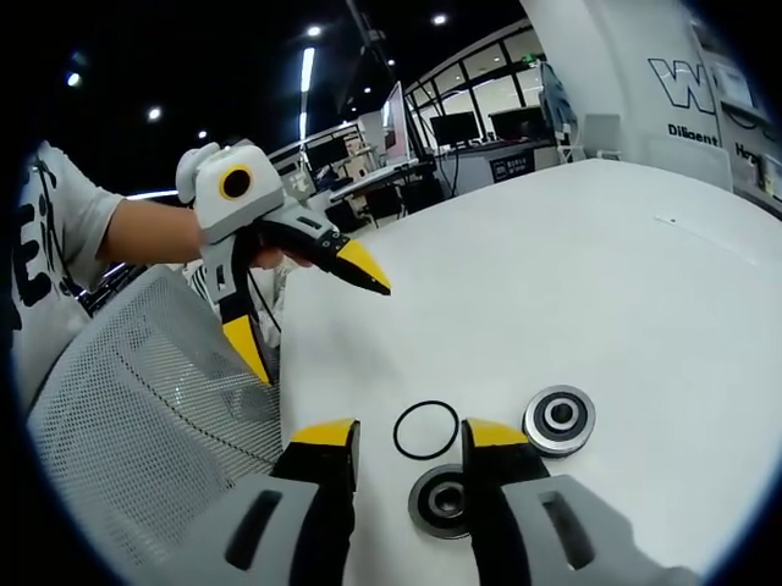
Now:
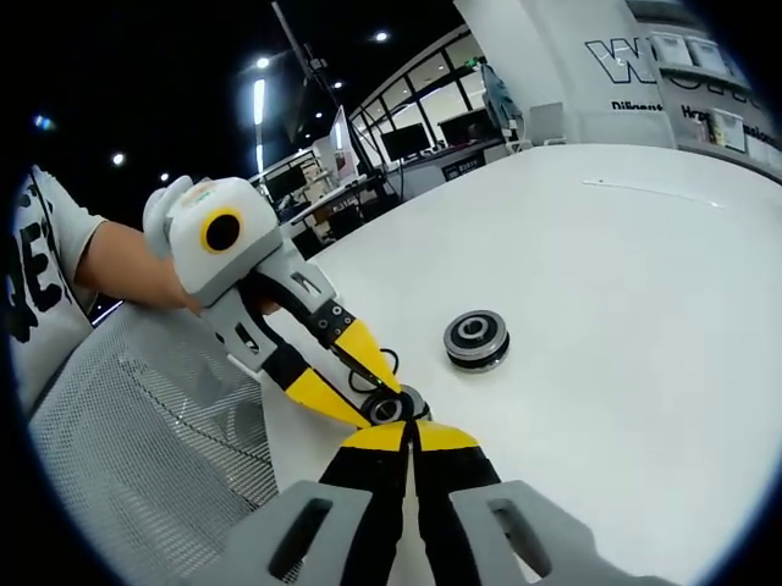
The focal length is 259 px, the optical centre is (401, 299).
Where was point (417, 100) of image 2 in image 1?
[469, 88]
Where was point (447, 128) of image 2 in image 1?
[498, 121]
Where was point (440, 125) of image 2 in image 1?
[491, 116]
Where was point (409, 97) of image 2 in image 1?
[462, 83]
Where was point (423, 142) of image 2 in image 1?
[472, 131]
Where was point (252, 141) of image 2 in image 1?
[296, 107]
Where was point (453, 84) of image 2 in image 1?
[509, 78]
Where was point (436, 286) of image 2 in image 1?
[505, 324]
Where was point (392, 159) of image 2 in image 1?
[439, 144]
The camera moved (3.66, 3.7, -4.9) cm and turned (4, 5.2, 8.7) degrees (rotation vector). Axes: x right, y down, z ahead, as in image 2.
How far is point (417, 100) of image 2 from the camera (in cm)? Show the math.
Match in image 1: (469, 88)
Lens distortion: too large to triangulate
Depth ≈ 321.7 cm
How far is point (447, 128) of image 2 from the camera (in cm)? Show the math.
Match in image 1: (498, 121)
Lens distortion: too large to triangulate
Depth ≈ 272.0 cm
